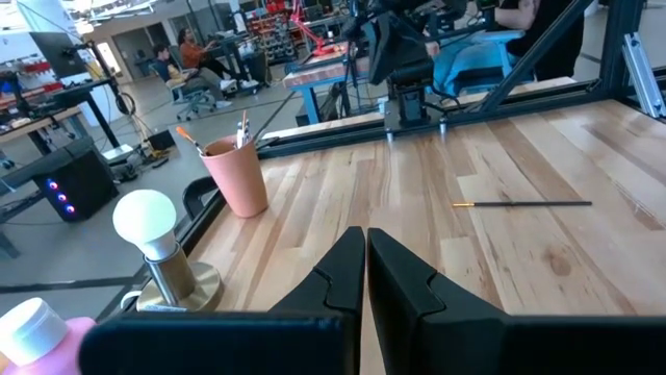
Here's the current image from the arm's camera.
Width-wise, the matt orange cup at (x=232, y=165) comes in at 2.7 in.
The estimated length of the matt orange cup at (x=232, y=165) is 5.4 in.
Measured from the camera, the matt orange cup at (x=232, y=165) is 20.0 in away.
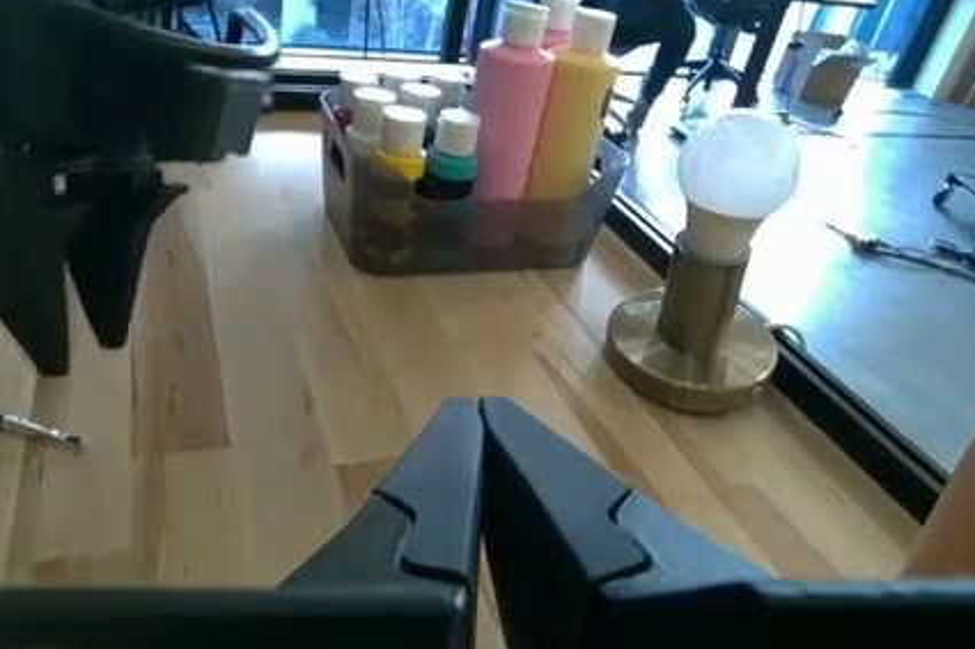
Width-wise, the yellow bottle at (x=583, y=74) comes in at 1.6 in.
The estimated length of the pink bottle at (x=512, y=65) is 4.9 in.
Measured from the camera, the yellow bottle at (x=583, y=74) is 18.8 in away.
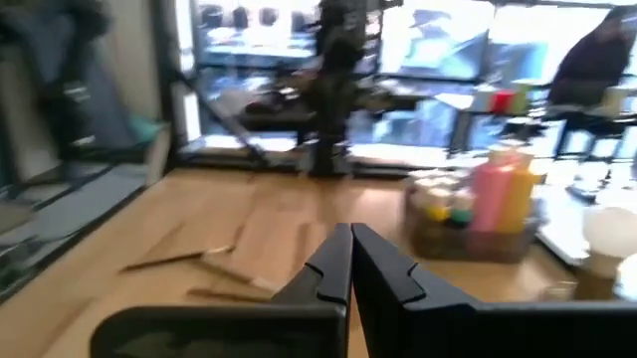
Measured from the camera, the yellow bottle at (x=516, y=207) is 18.7 in away.
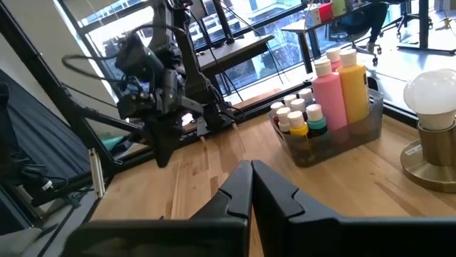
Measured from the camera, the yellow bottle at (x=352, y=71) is 15.8 in away.
